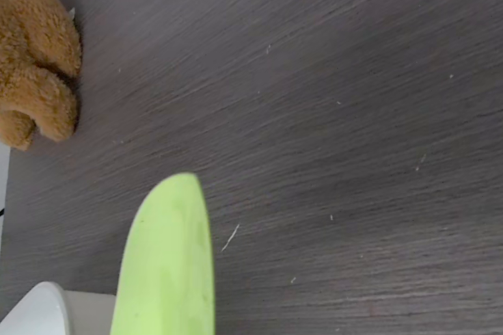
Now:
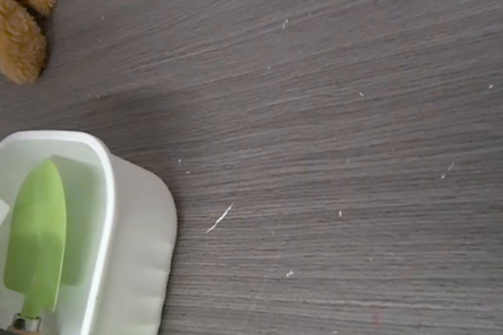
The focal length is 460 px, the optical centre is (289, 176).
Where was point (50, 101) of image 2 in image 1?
[85, 152]
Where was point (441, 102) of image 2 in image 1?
[409, 99]
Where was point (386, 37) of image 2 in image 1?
[355, 45]
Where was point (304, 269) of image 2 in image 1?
[306, 274]
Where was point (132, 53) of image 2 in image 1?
[146, 98]
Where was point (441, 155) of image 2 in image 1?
[413, 149]
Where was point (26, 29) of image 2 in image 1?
[57, 92]
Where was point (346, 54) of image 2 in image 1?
[323, 67]
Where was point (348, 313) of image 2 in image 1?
[348, 310]
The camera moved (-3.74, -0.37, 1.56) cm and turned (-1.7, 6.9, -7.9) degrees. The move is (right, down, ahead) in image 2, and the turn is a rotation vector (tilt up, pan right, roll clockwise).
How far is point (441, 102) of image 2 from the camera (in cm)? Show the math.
In image 1: (409, 99)
Lens distortion: small, but non-square pixels can throw off triangulation
Estimated depth ≈ 22.9 cm
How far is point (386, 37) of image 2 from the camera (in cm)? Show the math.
In image 1: (355, 45)
Lens distortion: small, but non-square pixels can throw off triangulation
Estimated depth ≈ 25.3 cm
